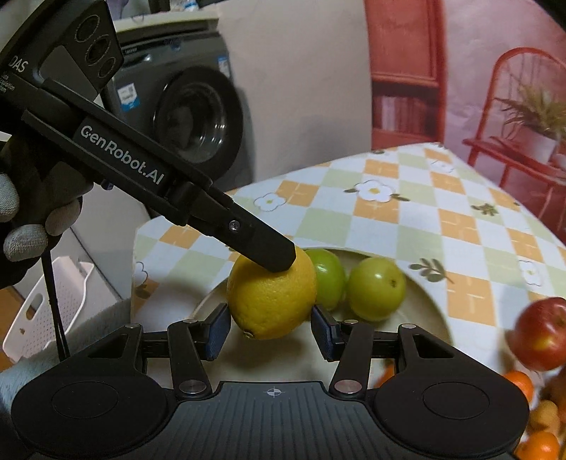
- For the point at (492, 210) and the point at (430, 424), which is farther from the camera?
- The point at (492, 210).
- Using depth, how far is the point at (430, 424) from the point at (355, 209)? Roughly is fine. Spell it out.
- Eleven inches.
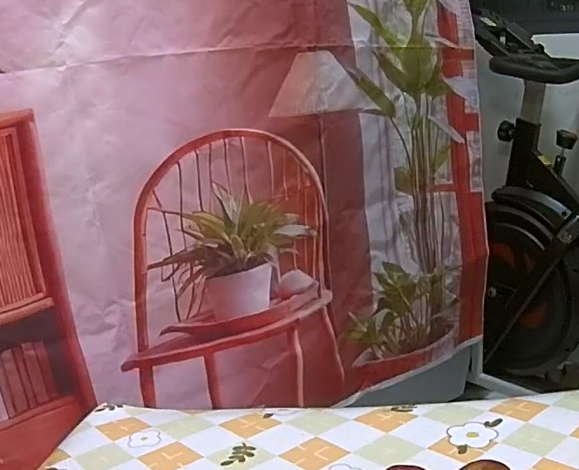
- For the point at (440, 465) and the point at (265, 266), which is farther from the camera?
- The point at (265, 266).
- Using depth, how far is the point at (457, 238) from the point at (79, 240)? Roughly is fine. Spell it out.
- Thirty-five inches.
